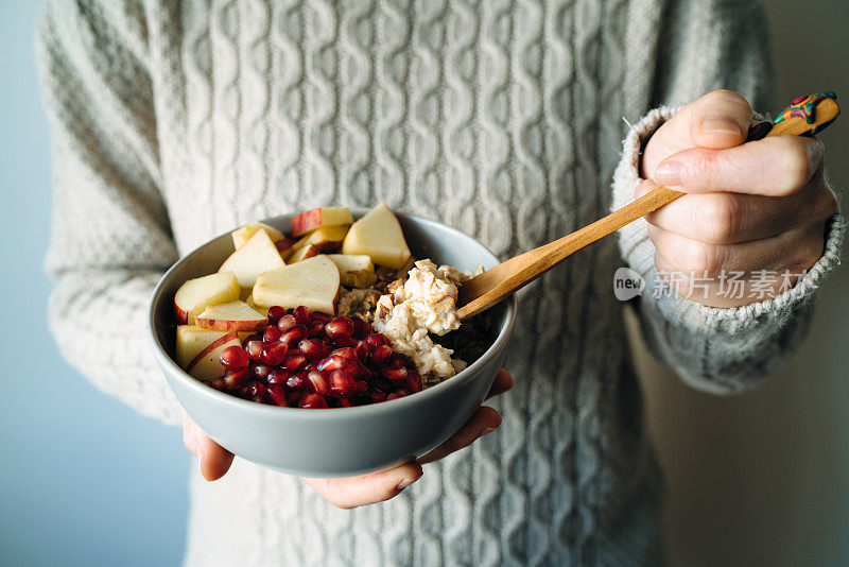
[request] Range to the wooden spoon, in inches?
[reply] About 10.3 inches.
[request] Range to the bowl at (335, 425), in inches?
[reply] About 8.9 inches.
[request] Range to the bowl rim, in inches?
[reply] About 8.7 inches.
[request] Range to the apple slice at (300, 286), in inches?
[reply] About 10.7 inches.
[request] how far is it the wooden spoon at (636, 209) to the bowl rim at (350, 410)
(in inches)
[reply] About 5.7 inches.
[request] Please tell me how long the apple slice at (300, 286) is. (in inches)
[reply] About 1.5 inches.
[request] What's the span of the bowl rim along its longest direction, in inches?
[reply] About 5.3 inches.
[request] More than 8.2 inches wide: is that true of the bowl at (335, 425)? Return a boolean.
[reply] False
